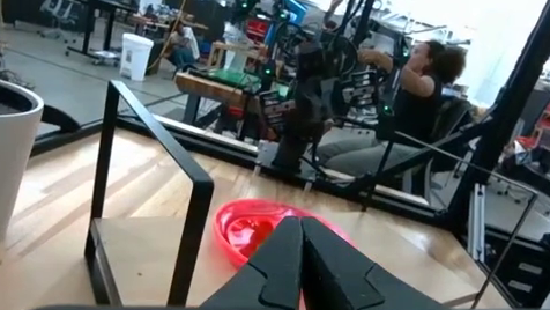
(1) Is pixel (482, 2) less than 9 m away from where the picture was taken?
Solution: yes
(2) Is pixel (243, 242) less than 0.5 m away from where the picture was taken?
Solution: yes
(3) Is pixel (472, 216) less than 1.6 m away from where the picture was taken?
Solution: yes
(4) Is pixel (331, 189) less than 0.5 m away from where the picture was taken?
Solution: no
